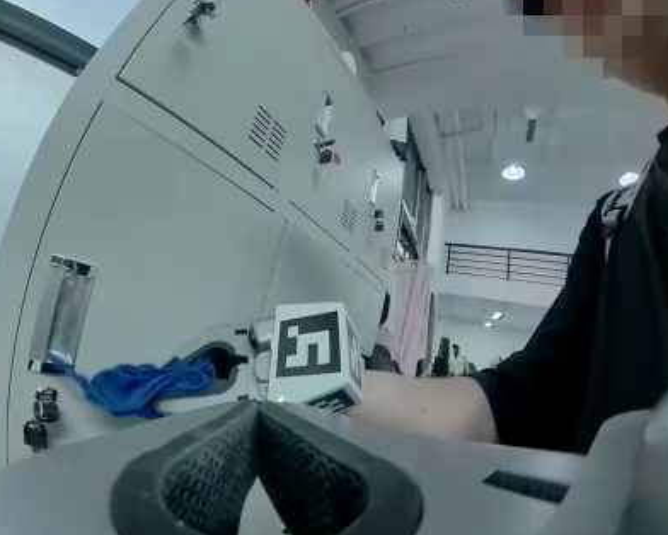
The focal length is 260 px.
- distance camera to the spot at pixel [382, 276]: 0.859 m
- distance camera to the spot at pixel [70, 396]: 0.135 m
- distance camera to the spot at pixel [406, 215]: 3.823 m
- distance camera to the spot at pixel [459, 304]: 6.105 m
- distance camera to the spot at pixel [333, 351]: 0.183 m
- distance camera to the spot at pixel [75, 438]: 0.134 m
